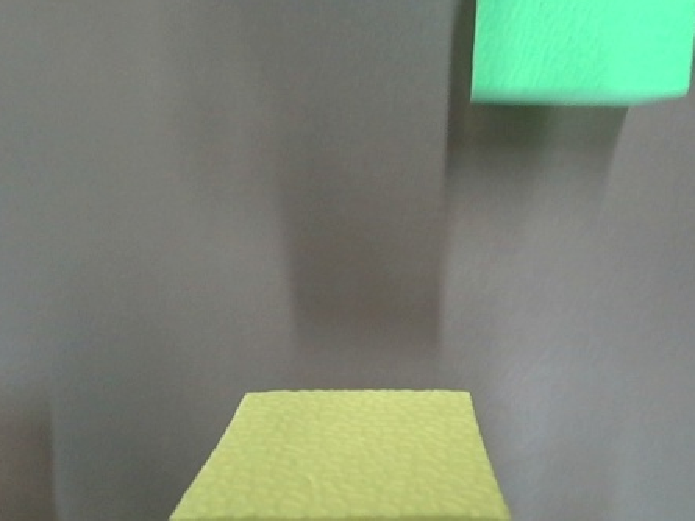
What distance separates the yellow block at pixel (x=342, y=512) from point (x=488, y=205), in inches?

Just about 6.4 in.

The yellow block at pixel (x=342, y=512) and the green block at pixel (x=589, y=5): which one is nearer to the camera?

The yellow block is nearer the lens.

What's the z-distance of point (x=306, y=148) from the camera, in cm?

I'd estimate 24.9 cm.

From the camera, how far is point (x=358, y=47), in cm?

Looks like 23.8 cm.

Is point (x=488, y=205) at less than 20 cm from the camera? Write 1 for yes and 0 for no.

0

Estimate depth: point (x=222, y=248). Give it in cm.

Point (x=222, y=248) sits about 26.4 cm away.

